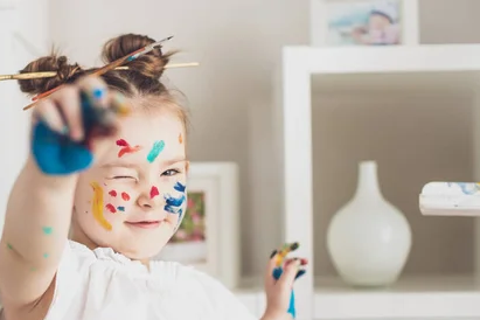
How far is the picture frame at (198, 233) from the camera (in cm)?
145.6
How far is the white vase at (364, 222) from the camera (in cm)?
144.1
